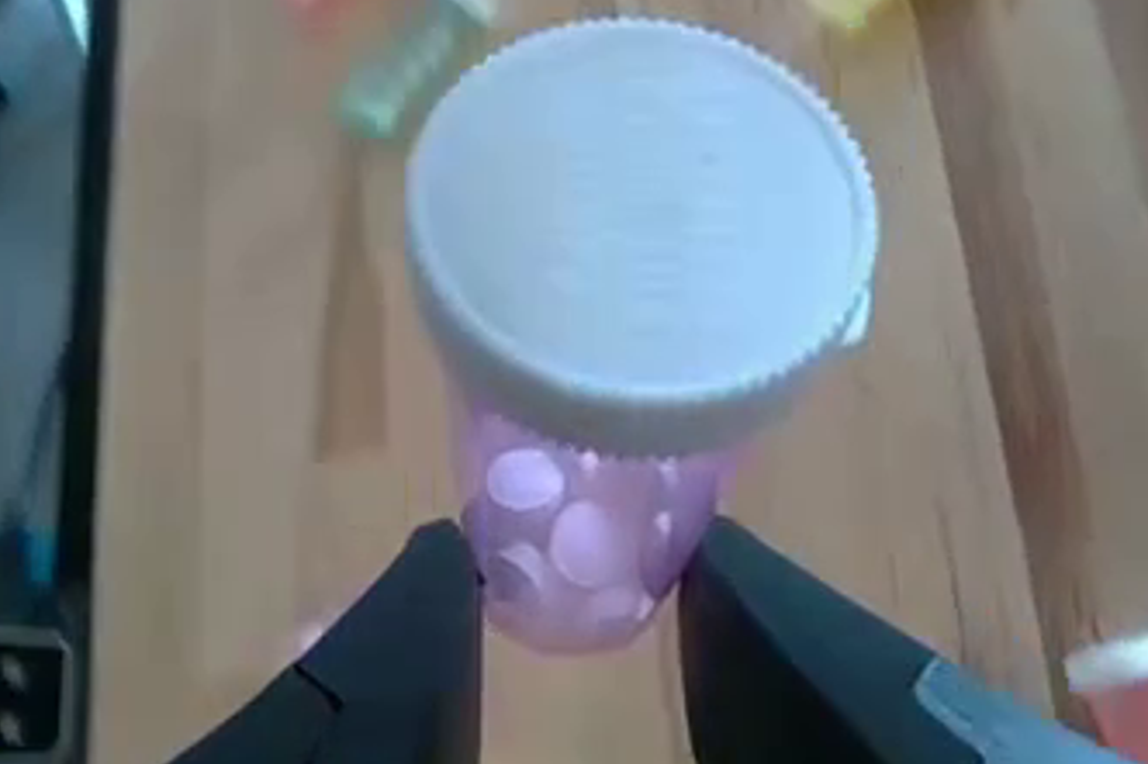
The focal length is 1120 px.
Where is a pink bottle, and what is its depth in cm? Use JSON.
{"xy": [641, 198], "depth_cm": 6.7}
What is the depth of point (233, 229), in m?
0.426
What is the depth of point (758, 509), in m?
0.305
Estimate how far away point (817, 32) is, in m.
0.332
